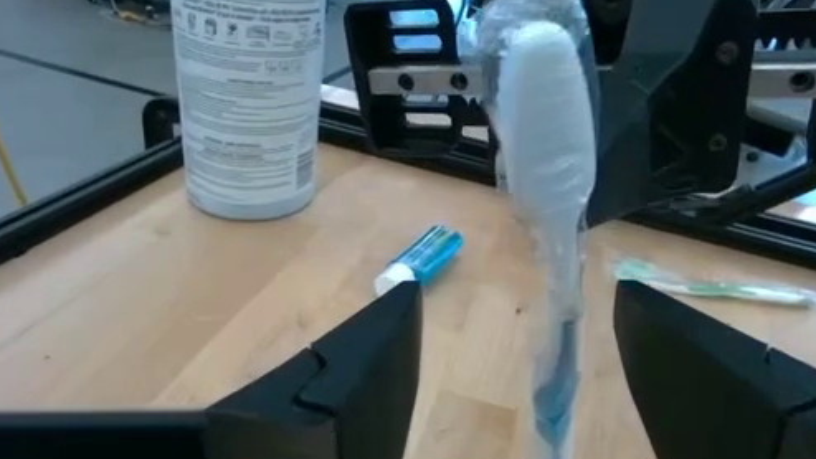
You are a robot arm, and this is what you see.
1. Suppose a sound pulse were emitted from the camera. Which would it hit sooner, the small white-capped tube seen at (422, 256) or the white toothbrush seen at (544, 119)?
the white toothbrush
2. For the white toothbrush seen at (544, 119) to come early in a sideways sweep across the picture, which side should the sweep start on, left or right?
right
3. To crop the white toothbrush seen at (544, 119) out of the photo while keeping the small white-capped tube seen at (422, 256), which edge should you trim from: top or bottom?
top
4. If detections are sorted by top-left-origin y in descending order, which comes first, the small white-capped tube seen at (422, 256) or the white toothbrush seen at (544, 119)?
the small white-capped tube
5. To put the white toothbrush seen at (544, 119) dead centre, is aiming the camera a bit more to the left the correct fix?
no
